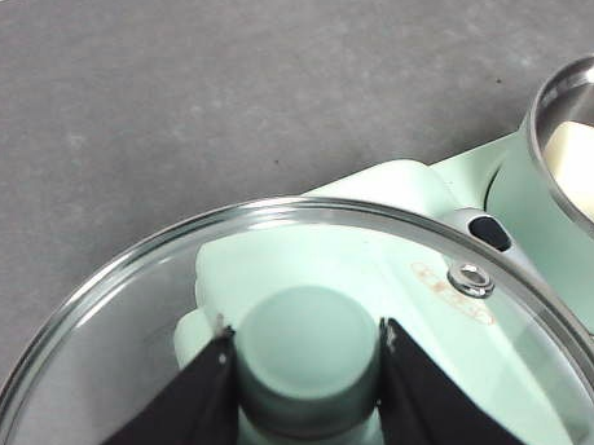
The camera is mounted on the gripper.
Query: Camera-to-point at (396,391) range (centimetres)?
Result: 9.9
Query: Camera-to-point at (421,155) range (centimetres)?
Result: 48.5
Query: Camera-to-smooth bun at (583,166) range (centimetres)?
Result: 33.0
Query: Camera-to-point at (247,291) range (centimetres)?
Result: 16.4
